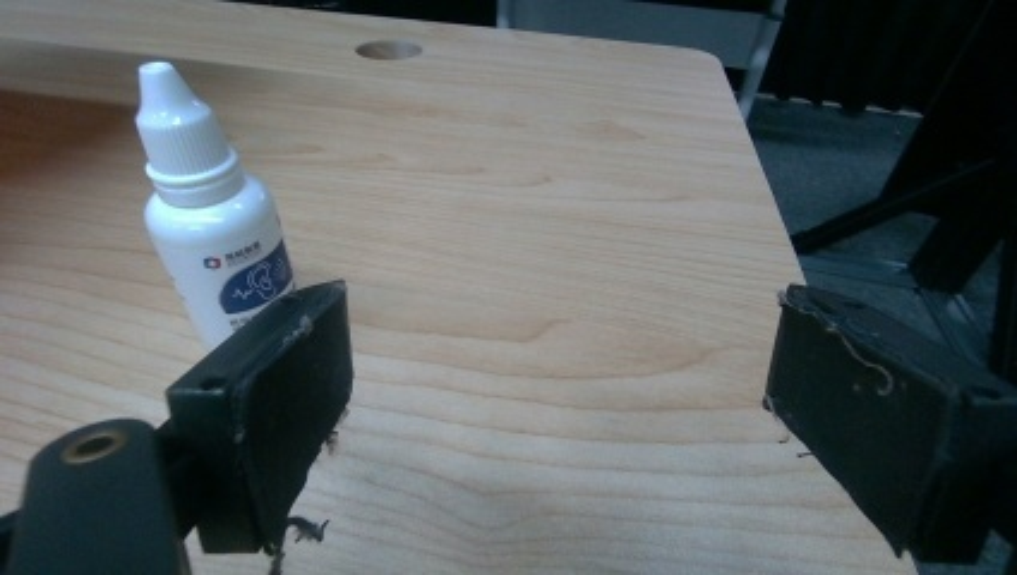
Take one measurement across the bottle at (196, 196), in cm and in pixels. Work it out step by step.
Physical size ~ 2.6 cm
Edge pixels: (147, 221), (245, 172)
Apparent size = sqrt((245 - 147)**2 + (221 - 172)**2) = 110 px
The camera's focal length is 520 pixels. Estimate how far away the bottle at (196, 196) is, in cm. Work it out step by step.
Distance = focal length * physical size / apparent size = 520 * 2.6 / 110 = 12.3 cm
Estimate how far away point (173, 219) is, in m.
0.126
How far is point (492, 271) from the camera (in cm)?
19.8
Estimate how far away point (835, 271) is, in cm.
114.5
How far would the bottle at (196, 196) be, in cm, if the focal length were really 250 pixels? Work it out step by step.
Distance = focal length * physical size / apparent size = 250 * 2.6 / 110 = 5.9 cm
